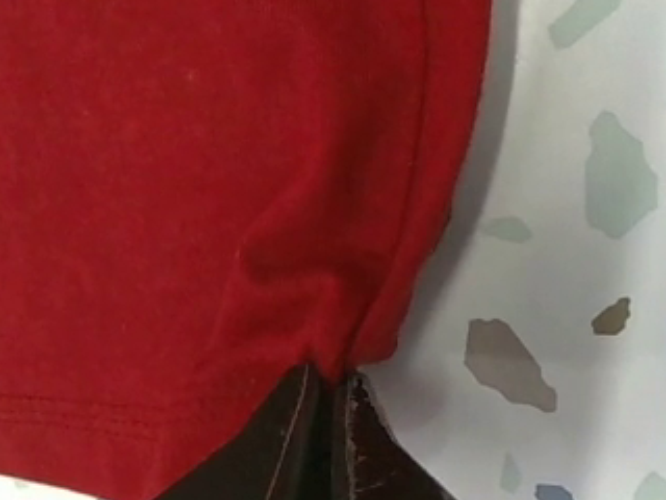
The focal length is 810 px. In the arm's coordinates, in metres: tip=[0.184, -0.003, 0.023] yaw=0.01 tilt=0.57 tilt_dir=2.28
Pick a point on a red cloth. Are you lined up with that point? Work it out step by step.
Red cloth: at (90, 44)
Where the gripper would land: (356, 349)
Offset right in the image ≈ -0.051 m
Offset up in the image ≈ 0.057 m
Image right, in the arm's axes = (cos(yaw), sin(yaw)) = (cos(0.01), sin(0.01)) = (1.000, 0.010)
Image up, in the arm's axes = (-sin(yaw), cos(yaw)) = (-0.010, 1.000)
Move = offset right × image right + offset up × image up = -0.051 × (1.000, 0.010) + 0.057 × (-0.010, 1.000) = (-0.052, 0.056) m
Goal = tip + move = (0.184, -0.003) + (-0.052, 0.056) = (0.132, 0.053) m
Distance to move = √((-0.052)² + 0.056²) = 0.076 m
Lined up (within 0.02 m)? 0.076 ≥ 0.02, so no
